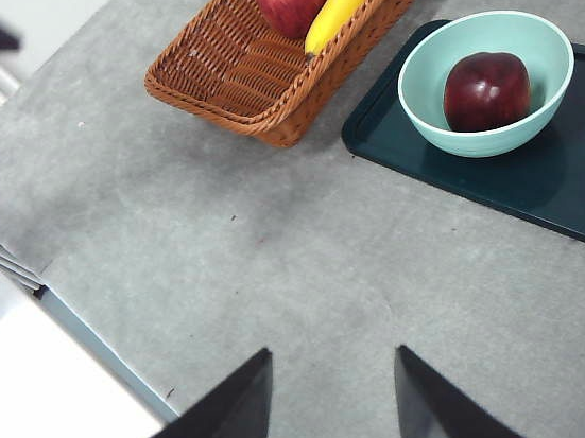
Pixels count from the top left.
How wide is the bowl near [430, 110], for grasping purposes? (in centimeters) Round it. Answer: 12 centimeters
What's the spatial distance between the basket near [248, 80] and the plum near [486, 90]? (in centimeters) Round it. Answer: 27 centimeters
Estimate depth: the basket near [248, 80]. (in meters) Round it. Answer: 0.51 meters
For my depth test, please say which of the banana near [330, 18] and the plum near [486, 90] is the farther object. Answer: the banana
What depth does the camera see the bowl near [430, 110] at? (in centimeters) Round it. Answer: 39 centimeters
